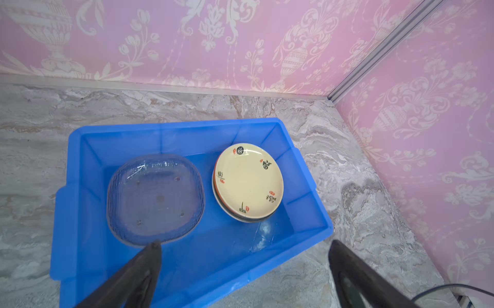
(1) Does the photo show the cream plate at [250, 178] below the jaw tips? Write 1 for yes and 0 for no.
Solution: 0.
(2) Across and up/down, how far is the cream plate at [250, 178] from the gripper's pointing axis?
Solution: 0.5 in to the right / 5.0 in down.
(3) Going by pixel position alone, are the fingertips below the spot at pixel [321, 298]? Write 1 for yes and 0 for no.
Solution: 0.
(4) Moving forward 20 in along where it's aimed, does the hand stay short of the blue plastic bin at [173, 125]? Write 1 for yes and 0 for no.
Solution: 0
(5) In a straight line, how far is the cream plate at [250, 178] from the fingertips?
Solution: 10.9 in.
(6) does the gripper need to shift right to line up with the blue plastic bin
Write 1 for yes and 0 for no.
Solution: 0
